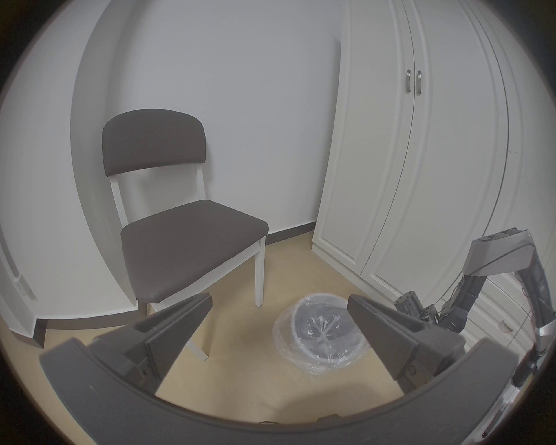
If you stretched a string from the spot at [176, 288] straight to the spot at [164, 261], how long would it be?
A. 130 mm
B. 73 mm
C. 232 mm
B

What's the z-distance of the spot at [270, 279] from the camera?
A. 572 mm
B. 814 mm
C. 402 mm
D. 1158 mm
B

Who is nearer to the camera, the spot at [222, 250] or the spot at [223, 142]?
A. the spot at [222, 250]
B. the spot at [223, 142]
A

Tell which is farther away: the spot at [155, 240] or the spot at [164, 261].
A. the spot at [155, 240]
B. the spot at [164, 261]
A

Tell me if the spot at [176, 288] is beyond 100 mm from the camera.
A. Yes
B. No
A

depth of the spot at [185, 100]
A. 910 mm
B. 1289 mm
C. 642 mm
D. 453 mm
D

